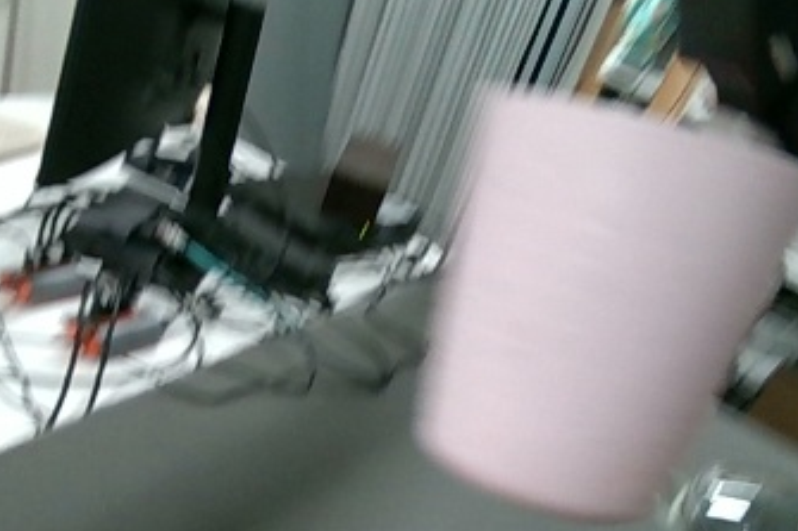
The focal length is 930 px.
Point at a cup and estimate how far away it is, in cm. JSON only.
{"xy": [591, 320], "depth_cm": 22.1}
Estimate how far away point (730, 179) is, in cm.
20.5
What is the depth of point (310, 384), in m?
1.00
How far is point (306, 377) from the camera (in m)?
1.01
